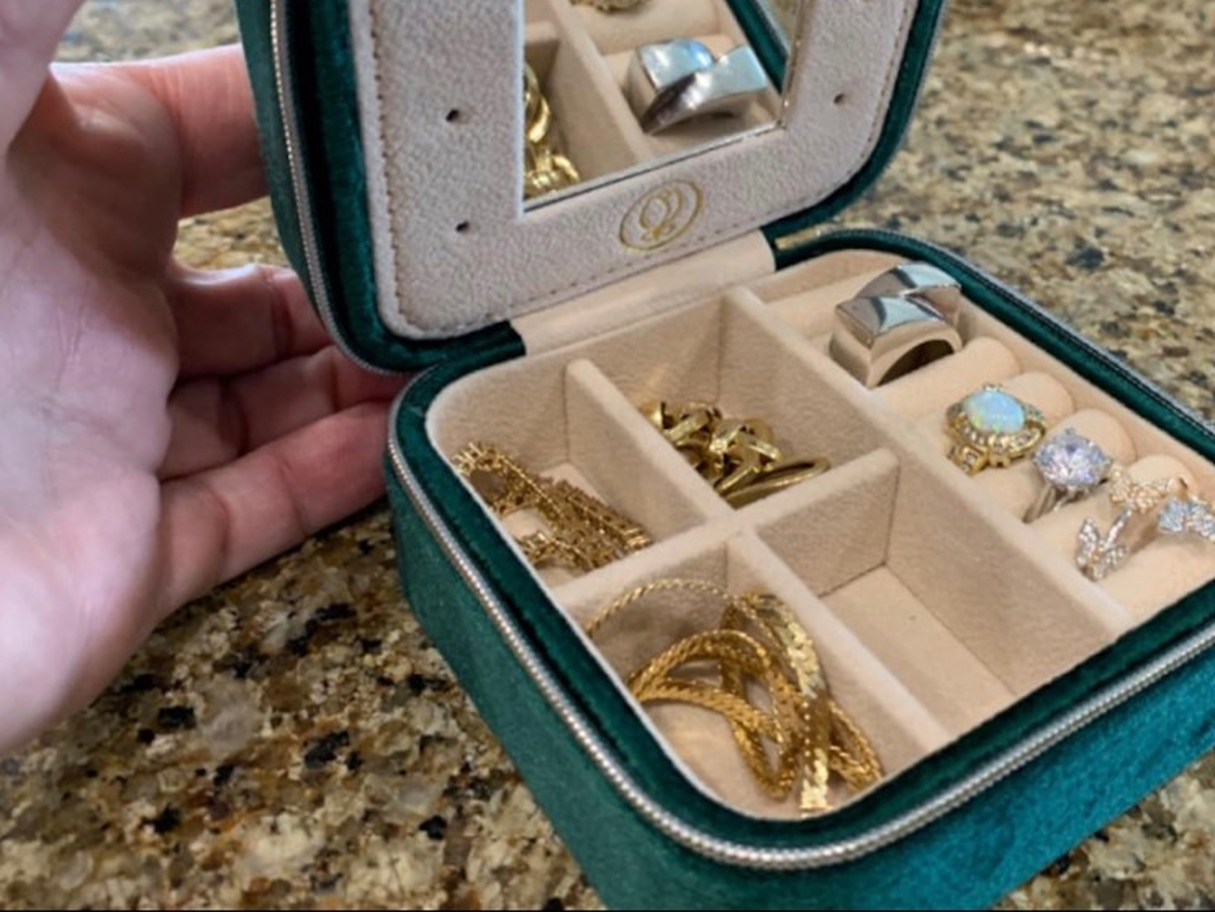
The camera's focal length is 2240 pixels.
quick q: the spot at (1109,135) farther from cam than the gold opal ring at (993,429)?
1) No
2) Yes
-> 2
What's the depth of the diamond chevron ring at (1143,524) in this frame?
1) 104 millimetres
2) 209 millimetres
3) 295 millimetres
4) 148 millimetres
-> 3
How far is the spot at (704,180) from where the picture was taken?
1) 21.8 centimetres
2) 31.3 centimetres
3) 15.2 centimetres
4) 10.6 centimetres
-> 2
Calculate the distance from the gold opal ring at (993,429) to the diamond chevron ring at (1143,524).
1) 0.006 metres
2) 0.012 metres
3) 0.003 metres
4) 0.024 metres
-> 4
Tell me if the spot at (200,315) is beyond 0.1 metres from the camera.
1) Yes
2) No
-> 1
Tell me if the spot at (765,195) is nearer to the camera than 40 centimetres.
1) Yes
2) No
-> 1
